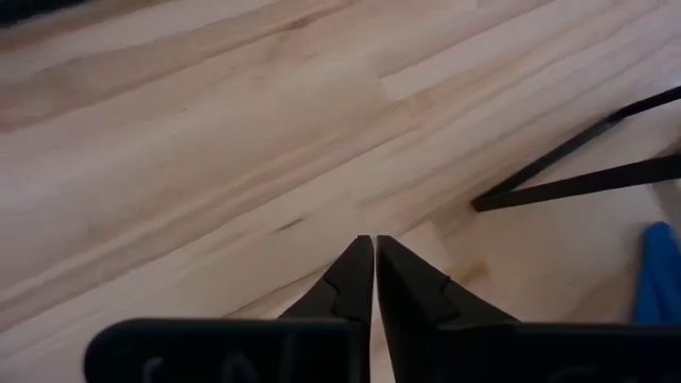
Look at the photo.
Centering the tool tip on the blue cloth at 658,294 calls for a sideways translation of 27.5 centimetres to the right.
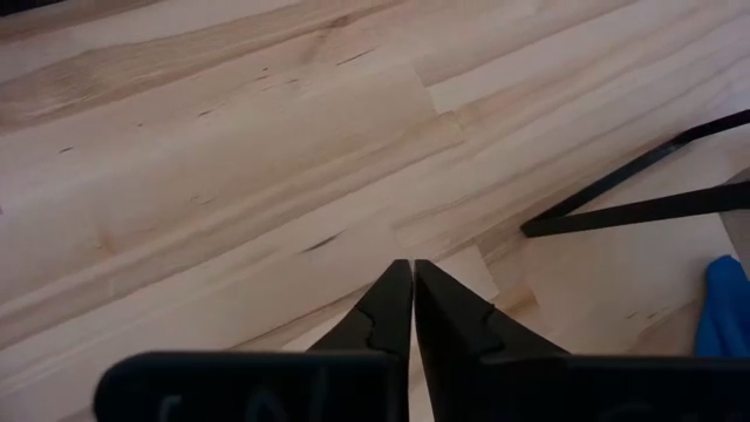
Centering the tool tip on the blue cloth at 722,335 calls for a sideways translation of 27.4 centimetres to the right.
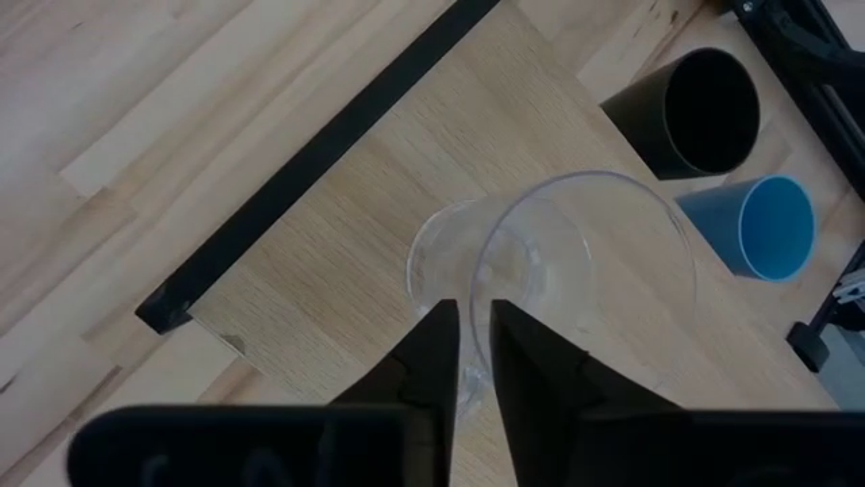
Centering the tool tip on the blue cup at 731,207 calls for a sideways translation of 21.3 centimetres to the right.
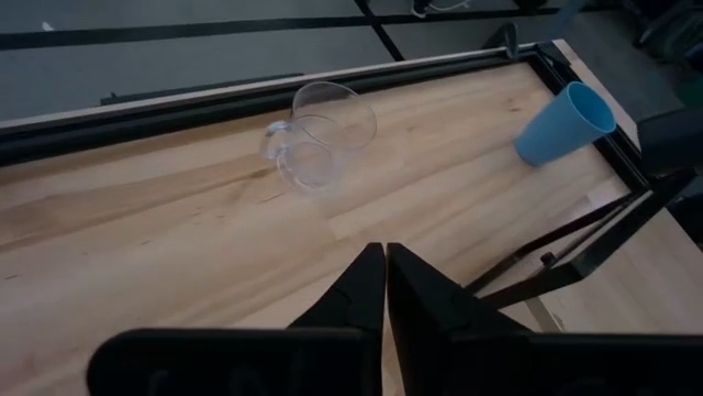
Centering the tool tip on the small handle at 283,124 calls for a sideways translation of 6.6 centimetres to the left.
